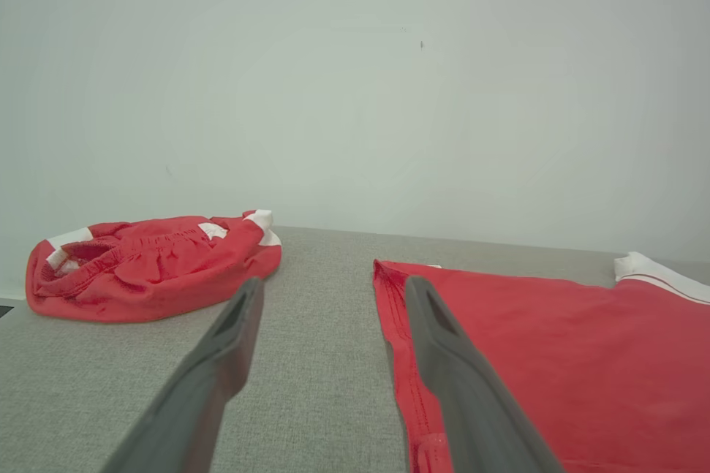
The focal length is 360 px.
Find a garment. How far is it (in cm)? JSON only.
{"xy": [142, 271], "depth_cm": 30.2}
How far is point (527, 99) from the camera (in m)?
0.554
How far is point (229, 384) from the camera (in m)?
0.082
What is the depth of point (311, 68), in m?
0.547
